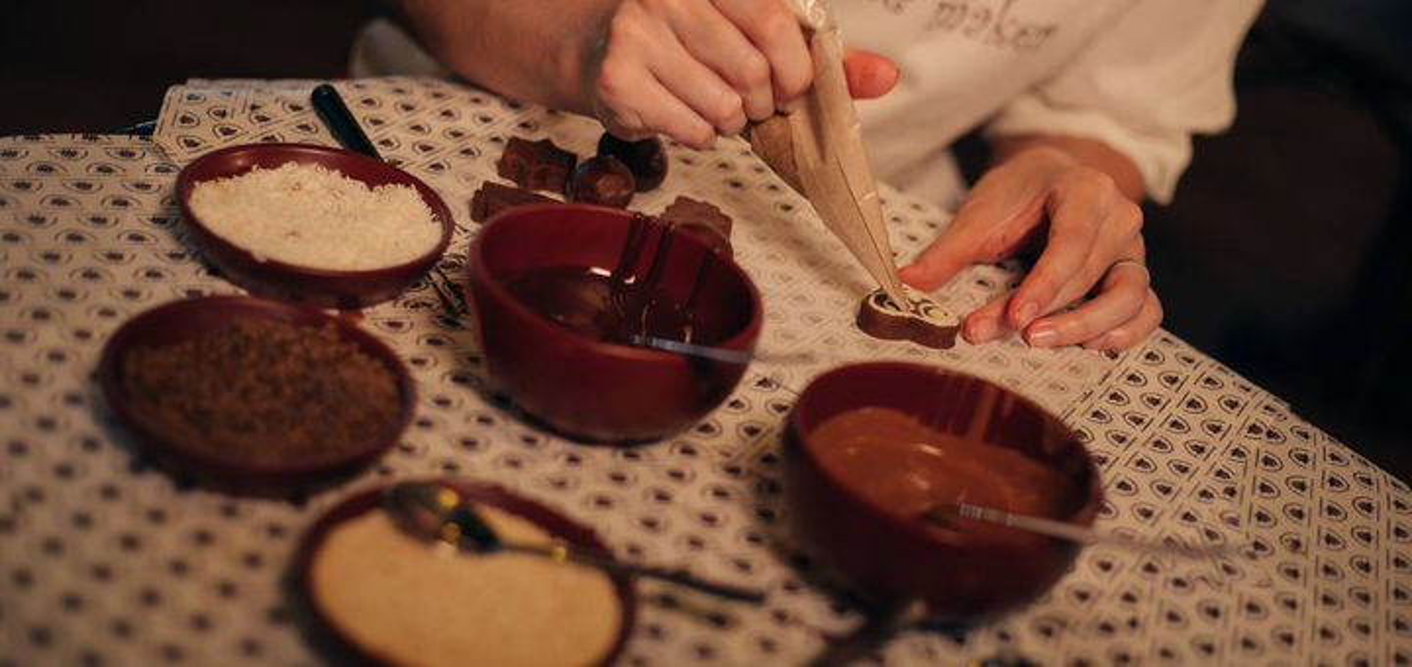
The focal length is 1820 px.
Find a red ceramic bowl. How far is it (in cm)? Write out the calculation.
Location: (920, 544)
Edge pixels: (787, 442), (1073, 548)
Apparent span = sqrt((1073 - 787)**2 + (548 - 442)**2) = 305 px
Real span ~ 11.4 cm
Distance = focal length * real span / apparent span = 1820 * 11.4 / 305 = 68.0 cm
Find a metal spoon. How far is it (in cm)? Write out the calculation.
Location: (481, 538)
Edge pixels: (383, 499), (763, 601)
Apparent span = sqrt((763 - 383)**2 + (601 - 499)**2) = 393 px
Real span ~ 14.2 cm
Distance = focal length * real span / apparent span = 1820 * 14.2 / 393 = 65.8 cm
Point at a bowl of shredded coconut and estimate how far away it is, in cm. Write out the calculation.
Location: (312, 222)
Edge pixels: (177, 199), (448, 244)
Apparent span = sqrt((448 - 177)**2 + (244 - 199)**2) = 275 px
Real span ~ 12.2 cm
Distance = focal length * real span / apparent span = 1820 * 12.2 / 275 = 80.7 cm
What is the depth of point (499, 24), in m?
1.013
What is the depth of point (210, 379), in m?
0.686
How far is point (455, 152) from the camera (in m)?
0.967
